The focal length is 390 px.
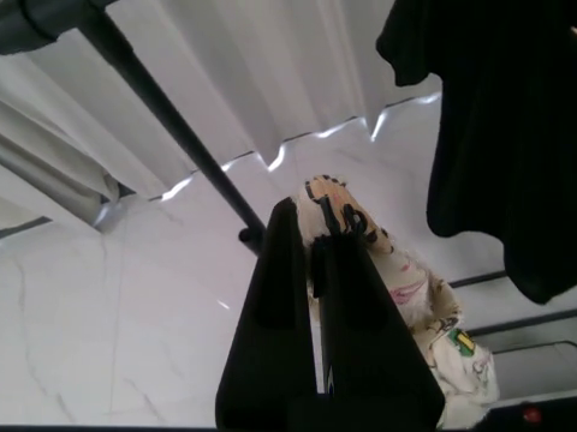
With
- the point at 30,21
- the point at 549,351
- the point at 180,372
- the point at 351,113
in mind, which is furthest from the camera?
the point at 351,113

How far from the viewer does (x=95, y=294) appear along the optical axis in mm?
1551

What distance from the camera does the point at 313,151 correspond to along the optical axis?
154.8cm

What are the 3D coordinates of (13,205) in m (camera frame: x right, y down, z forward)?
(-1.190, -0.045, 1.624)

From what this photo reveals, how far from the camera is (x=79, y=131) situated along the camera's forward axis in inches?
49.37

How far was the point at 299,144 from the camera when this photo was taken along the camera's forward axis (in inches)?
62.00

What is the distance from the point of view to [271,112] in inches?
56.07

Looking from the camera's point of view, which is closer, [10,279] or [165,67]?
[165,67]

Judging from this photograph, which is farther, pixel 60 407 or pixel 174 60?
pixel 60 407

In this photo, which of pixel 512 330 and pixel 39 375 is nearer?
pixel 512 330

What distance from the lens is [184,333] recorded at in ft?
4.444

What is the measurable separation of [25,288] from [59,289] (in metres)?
0.203

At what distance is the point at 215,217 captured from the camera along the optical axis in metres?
1.540

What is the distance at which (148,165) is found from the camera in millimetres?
1505

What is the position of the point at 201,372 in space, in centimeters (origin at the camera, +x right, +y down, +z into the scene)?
(-28.8, 52.1, 127.3)

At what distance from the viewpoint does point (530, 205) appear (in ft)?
1.992

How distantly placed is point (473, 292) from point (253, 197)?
833 mm

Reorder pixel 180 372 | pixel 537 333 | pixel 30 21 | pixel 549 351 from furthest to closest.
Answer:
1. pixel 180 372
2. pixel 537 333
3. pixel 549 351
4. pixel 30 21

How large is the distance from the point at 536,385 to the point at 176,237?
124.6 centimetres

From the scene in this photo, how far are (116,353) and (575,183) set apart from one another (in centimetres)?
144.8

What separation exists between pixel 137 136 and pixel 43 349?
0.946 metres

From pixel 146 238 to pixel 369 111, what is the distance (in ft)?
3.341

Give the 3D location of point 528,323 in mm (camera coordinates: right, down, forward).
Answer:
(650, 292, 1071)
